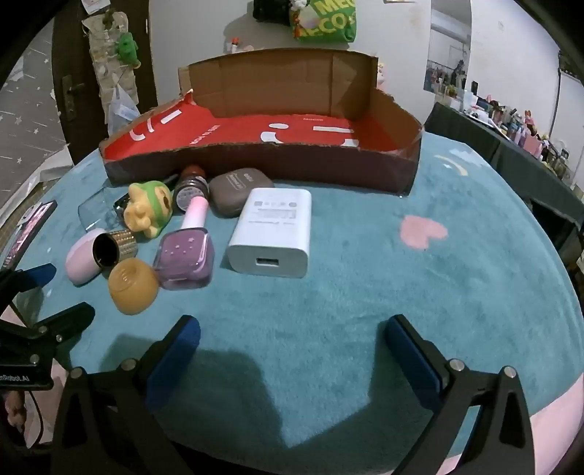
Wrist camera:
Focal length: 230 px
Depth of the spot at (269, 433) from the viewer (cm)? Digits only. 7.5
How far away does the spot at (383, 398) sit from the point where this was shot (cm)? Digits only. 8.4
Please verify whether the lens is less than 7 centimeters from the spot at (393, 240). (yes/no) no
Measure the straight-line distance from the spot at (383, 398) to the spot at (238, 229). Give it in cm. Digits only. 11.9
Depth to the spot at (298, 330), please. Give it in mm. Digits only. 110
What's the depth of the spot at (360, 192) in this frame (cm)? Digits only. 19.5
